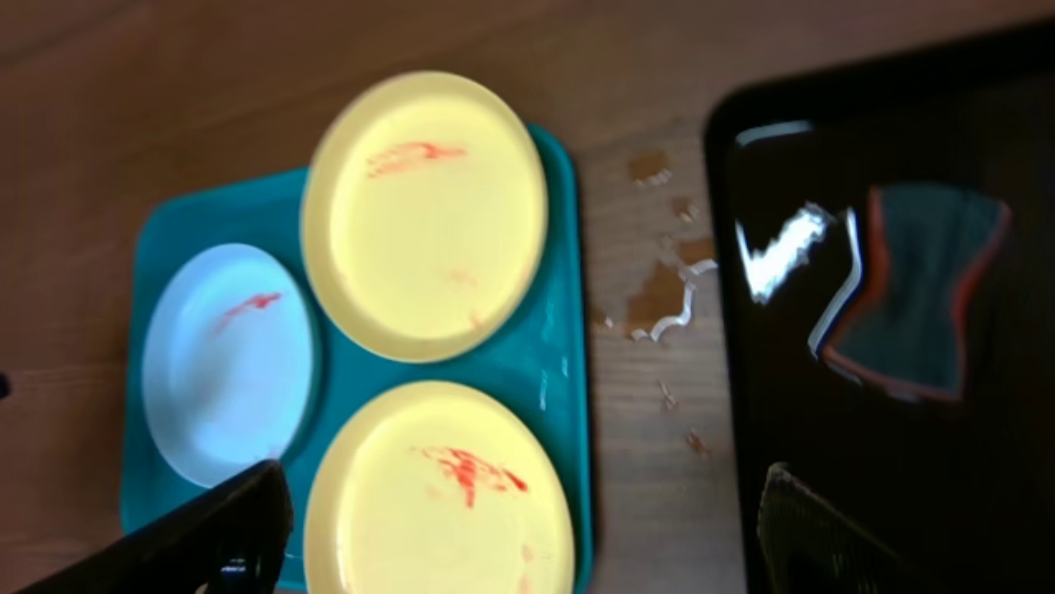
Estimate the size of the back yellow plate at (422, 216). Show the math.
Physical size: about 18.4 cm
Edges: (424, 73), (424, 360)
Apparent size = 360 - 73 = 287 px
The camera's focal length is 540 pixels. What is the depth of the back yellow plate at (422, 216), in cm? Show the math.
Distance from the camera = focal length * physical size / apparent size = 540 * 18.4 / 287 = 34.6 cm
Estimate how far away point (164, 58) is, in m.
0.53
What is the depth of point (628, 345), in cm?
31.0
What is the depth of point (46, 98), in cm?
60.5
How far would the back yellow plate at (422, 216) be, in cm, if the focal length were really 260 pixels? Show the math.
Distance from the camera = focal length * physical size / apparent size = 260 * 18.4 / 287 = 16.7 cm
